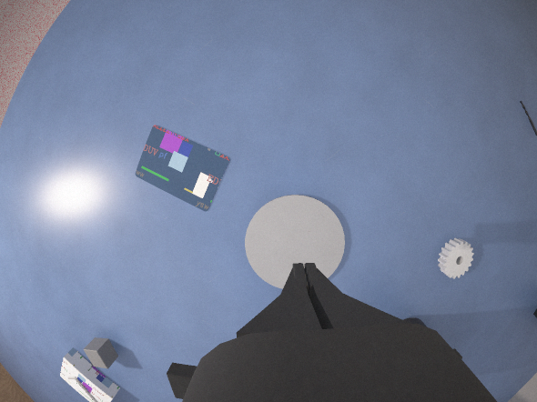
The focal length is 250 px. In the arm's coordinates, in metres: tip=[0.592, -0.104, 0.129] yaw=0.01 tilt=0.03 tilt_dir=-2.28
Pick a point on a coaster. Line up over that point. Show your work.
Coaster: pixel (293, 237)
Going straight down, the gripper lands at: (297, 235)
Offset right in the image ~ -0.003 m
Offset up in the image ~ -0.002 m
Image right, in the arm's axes = (cos(yaw), sin(yaw)) = (cos(0.01), sin(0.01)) = (1.000, 0.010)
Image up, in the arm's axes = (-sin(yaw), cos(yaw)) = (-0.010, 1.000)
Move = offset right * image right + offset up * image up = -0.003 * (1.000, 0.010) + (-0.002) * (-0.010, 1.000) = (-0.003, -0.002) m
Goal = tip + move = (0.592, -0.104) + (-0.003, -0.002) = (0.589, -0.106) m
Length of the move = sqrt((-0.003)**2 + (-0.002)**2) = 0.004 m
Lined up to begin with (within 0.02 m)? 0.004 < 0.02, so yes
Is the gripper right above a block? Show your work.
Block: pixel (101, 353)
Going straight down, the gripper lands at: (297, 235)
Offset right in the image ~ -0.253 m
Offset up in the image ~ -0.163 m
Image right, in the arm's axes = (cos(yaw), sin(yaw)) = (cos(0.01), sin(0.01)) = (1.000, 0.010)
Image up, in the arm's axes = (-sin(yaw), cos(yaw)) = (-0.010, 1.000)
Move = offset right * image right + offset up * image up = -0.253 * (1.000, 0.010) + (-0.163) * (-0.010, 1.000) = (-0.251, -0.166) m
Goal = tip + move = (0.592, -0.104) + (-0.251, -0.166) = (0.341, -0.270) m
Length of the move = sqrt((-0.251)**2 + (-0.166)**2) = 0.301 m
Lined up (within 0.02 m)? 0.301 >= 0.02, so no
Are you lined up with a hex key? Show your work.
Hex key: pixel (85, 389)
Going straight down, the gripper lands at: (297, 235)
Offset right in the image ~ -0.341 m
Offset up in the image ~ -0.271 m
Image right, in the arm's axes = (cos(yaw), sin(yaw)) = (cos(0.01), sin(0.01)) = (1.000, 0.010)
Image up, in the arm's axes = (-sin(yaw), cos(yaw)) = (-0.010, 1.000)
Move = offset right * image right + offset up * image up = -0.341 * (1.000, 0.010) + (-0.271) * (-0.010, 1.000) = (-0.338, -0.274) m
Goal = tip + move = (0.592, -0.104) + (-0.338, -0.274) = (0.254, -0.378) m
Length of the move = sqrt((-0.338)**2 + (-0.274)**2) = 0.435 m
Lined up (within 0.02 m)? 0.435 >= 0.02, so no
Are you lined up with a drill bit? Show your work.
Drill bit: pixel (529, 118)
Going straight down, the gripper lands at: (297, 235)
Offset right in the image ~ 0.298 m
Offset up in the image ~ 0.144 m
Image right, in the arm's axes = (cos(yaw), sin(yaw)) = (cos(0.01), sin(0.01)) = (1.000, 0.010)
Image up, in the arm's axes = (-sin(yaw), cos(yaw)) = (-0.010, 1.000)
Move = offset right * image right + offset up * image up = 0.298 * (1.000, 0.010) + 0.144 * (-0.010, 1.000) = (0.297, 0.147) m
Goal = tip + move = (0.592, -0.104) + (0.297, 0.147) = (0.889, 0.043) m
Length of the move = sqrt(0.297**2 + 0.147**2) = 0.331 m
Lined up (within 0.02 m)? 0.331 >= 0.02, so no
